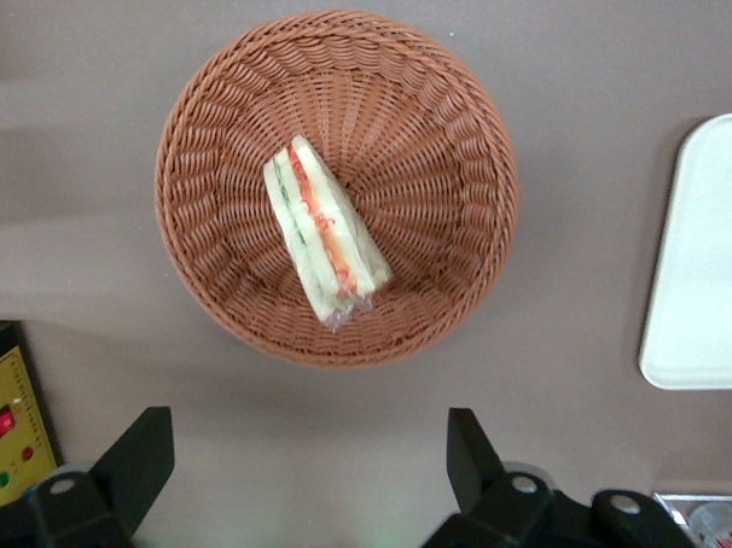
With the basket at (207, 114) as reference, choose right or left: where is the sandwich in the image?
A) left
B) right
B) right

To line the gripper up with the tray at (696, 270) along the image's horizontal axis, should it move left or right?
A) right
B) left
A) right

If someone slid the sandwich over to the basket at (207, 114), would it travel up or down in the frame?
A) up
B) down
A) up

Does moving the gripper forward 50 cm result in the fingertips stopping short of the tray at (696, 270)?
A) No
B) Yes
A) No

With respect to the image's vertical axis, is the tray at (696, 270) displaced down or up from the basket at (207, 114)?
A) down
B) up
A) down

